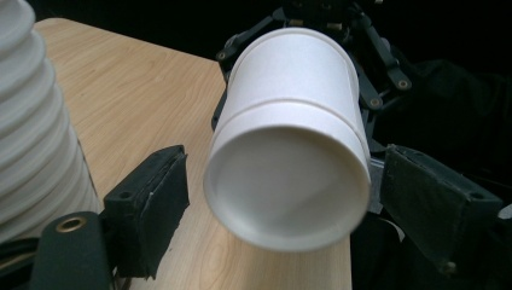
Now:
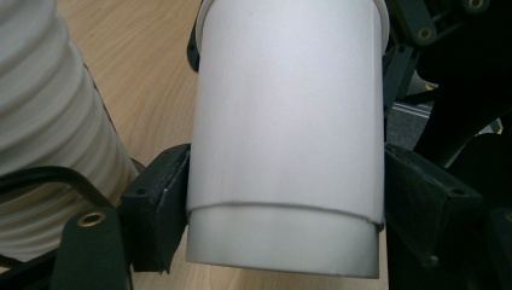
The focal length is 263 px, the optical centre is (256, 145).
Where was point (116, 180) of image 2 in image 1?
hidden
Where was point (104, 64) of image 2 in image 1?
[91, 122]
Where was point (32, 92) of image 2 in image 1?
[28, 176]
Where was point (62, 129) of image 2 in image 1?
[47, 204]
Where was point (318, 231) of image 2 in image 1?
out of view
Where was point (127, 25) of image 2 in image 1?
[117, 86]
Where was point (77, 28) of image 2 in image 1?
[70, 87]
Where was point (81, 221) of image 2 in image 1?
on the gripper
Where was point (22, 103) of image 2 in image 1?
[17, 185]
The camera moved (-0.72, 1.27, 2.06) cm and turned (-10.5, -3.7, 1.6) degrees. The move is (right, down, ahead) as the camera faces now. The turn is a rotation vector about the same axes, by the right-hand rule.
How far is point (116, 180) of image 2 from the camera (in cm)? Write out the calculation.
Same point in image 1: hidden, so can't triangulate
Estimated depth ~ 15.4 cm
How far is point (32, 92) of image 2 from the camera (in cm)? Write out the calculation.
Same point in image 1: (28, 176)
Lens distortion: small
Without the rotation = (28, 176) rotated by (10.5, 3.7, -1.6) degrees = (58, 133)
Parallax in y = 133 - 92 = 41 px
Pixels from centre = 133 - 145 = -12 px
Depth = (focal length * move down - pixels from centre * move ahead) / parallax = (263 * 1.27 - (-12) * 2.06) / 41 = (334.01 - (-24.72)) / 41 = 358.73 / 41 = 8.7 cm
